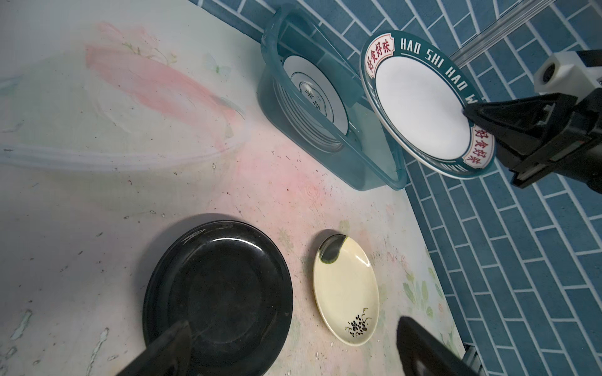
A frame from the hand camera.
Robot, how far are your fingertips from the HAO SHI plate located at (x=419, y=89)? 27.9 centimetres
